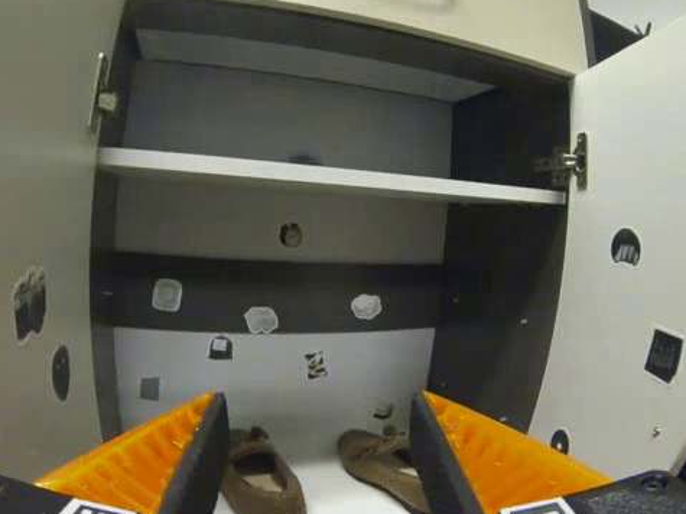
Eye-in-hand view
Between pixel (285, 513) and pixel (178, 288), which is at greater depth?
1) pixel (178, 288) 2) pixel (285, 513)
1

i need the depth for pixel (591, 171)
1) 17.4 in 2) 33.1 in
1

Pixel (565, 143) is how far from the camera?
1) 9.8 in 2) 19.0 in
2

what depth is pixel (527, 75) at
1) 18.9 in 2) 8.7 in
1

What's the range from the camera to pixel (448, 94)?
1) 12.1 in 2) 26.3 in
2

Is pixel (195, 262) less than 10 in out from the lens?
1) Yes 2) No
2

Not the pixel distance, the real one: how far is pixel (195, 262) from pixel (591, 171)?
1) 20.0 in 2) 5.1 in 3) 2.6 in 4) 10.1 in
1

